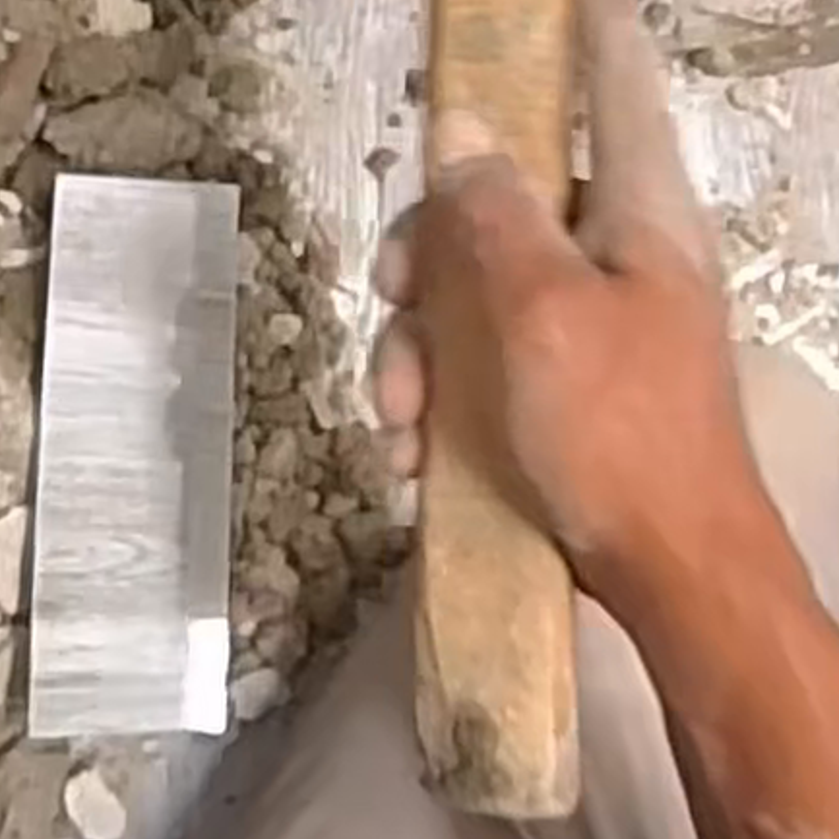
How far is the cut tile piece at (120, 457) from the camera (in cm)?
50.7
